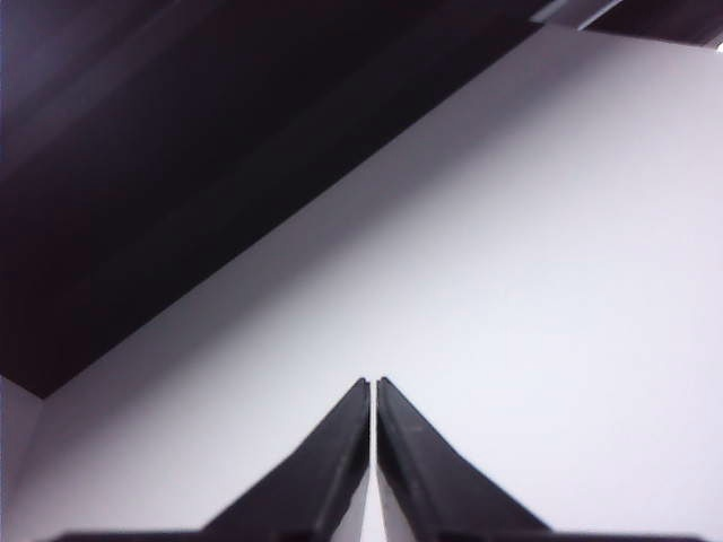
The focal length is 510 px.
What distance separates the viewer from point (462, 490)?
0.247 feet

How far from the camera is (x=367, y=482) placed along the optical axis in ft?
0.336

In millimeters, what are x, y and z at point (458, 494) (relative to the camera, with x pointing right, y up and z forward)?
(12, -32, 74)

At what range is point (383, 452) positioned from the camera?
0.095m

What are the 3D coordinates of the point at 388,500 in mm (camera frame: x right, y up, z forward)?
(3, -42, 93)

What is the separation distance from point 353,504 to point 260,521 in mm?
19

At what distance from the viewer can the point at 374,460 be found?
103 mm

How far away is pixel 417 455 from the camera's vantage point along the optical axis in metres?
0.086

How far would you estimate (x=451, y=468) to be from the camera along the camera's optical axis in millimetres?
83

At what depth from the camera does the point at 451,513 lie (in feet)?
0.226

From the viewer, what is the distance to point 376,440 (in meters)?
0.102

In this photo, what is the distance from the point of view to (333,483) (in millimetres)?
78

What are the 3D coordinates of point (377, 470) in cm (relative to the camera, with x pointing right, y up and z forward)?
(0.1, -4.1, 10.4)
